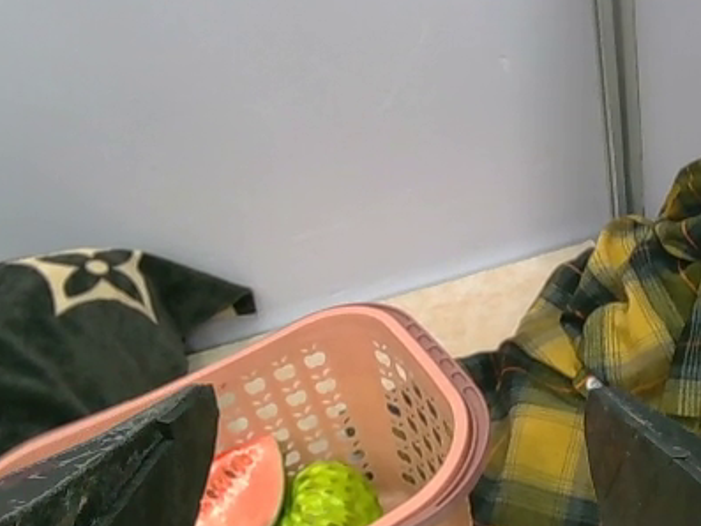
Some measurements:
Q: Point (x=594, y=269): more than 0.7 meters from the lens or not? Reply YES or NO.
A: NO
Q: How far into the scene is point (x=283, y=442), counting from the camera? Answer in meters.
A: around 0.49 meters
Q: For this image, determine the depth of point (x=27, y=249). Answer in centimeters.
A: around 78 centimeters
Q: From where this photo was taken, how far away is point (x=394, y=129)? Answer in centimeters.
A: around 73 centimeters
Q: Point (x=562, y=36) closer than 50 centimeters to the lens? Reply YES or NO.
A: NO
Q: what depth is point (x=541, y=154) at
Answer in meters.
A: around 0.75 meters
